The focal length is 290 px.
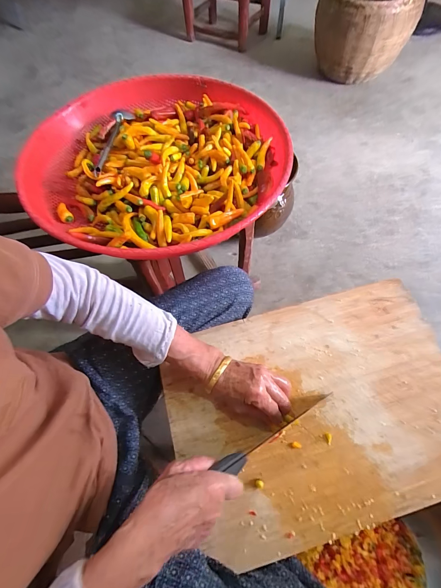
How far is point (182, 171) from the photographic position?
50.8cm

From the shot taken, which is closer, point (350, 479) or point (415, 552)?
point (350, 479)

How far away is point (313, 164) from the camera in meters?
1.079

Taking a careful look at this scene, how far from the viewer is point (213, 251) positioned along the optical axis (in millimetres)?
945

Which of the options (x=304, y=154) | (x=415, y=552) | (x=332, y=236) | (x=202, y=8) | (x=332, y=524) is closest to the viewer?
(x=332, y=524)

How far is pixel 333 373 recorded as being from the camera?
17.65 inches

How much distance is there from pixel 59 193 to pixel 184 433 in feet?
1.570

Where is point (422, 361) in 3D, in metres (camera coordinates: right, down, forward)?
(0.321, 0.108, 0.454)

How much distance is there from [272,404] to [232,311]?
160mm

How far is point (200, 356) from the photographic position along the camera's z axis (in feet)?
1.283

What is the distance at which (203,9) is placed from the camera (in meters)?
1.647

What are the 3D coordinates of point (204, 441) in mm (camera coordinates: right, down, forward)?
(-22, 213, 412)

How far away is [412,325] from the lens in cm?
48.1

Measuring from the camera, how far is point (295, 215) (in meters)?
0.991

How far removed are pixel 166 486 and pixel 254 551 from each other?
174mm

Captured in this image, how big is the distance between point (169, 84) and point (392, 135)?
38.68 inches

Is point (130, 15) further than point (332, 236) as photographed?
Yes

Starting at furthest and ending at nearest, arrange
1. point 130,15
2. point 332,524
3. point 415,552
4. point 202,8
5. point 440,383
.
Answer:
point 130,15 > point 202,8 > point 415,552 > point 440,383 > point 332,524

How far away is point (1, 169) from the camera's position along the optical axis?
121.6cm

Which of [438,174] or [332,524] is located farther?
[438,174]

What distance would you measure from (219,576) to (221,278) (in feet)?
1.240

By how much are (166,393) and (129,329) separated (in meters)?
0.134

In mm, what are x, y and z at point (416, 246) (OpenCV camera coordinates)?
(627, -152, 913)
